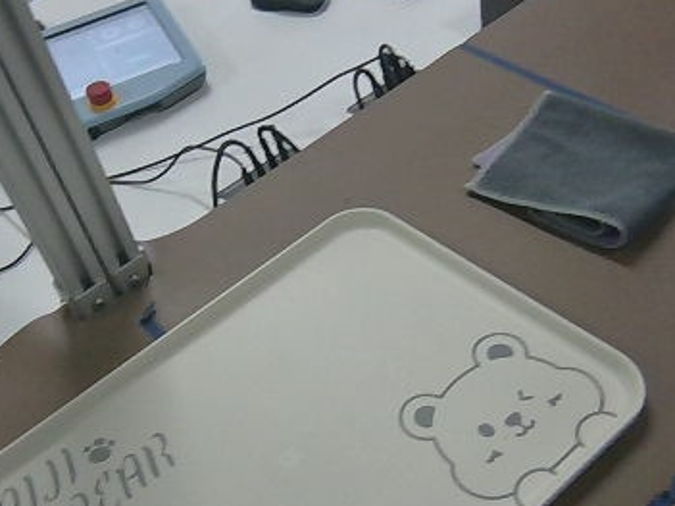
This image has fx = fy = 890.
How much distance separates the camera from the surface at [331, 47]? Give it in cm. 106.0 cm from the camera.
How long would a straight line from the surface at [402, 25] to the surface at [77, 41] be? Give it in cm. That's roughly 40.1 cm.
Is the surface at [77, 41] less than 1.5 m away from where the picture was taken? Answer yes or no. Yes
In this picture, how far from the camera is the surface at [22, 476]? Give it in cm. I'd say 55.8 cm.
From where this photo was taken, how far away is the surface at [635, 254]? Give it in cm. I'd say 62.0 cm.
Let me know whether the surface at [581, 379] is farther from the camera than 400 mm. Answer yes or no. Yes
